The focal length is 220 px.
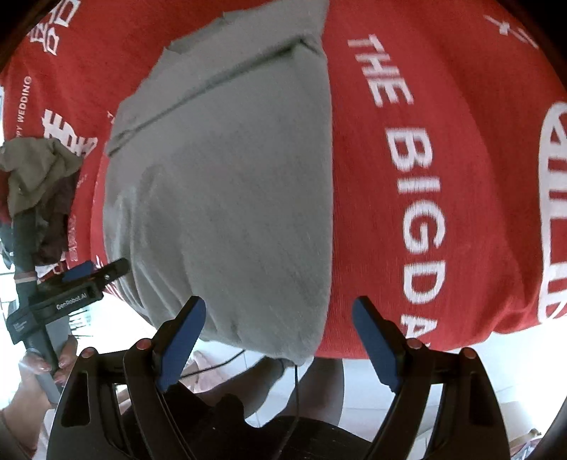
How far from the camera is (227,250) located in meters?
0.170

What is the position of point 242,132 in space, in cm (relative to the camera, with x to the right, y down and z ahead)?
(-3.0, -9.2, 16.5)

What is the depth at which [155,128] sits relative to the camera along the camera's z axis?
23.7 cm

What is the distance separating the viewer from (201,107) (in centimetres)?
19.5

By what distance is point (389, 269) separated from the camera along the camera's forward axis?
13.3 centimetres

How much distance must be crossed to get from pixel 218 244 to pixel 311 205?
82 millimetres

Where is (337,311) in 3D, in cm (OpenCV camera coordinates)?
(4.4, 5.2, 15.1)

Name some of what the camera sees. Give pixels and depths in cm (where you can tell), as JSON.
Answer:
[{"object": "sweater", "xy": [230, 195], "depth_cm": 16.6}, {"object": "dangling cable", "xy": [296, 382]}]

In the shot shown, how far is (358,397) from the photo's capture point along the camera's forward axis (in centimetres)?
64.3

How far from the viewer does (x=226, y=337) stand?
20.0 centimetres

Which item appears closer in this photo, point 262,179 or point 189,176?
point 262,179

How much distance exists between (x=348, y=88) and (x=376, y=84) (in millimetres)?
24

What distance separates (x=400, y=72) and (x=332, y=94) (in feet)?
0.218

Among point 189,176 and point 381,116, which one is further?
point 189,176

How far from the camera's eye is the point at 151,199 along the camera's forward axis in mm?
216

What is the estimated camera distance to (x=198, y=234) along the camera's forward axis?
18.1cm

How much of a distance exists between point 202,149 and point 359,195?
0.479 feet

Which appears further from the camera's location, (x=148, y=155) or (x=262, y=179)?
(x=148, y=155)
